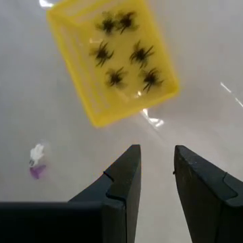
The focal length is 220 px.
In the gripper frame, where vertically is the yellow basket located at column 113, row 57 compared with the gripper's line of pointing?

up 3.1 centimeters

How far into the scene is the yellow basket located at column 113, row 57, counting from the camera?

30.1 centimeters

Is the yellow basket located at column 113, row 57 to your left, gripper-wise? Answer yes or no.

yes

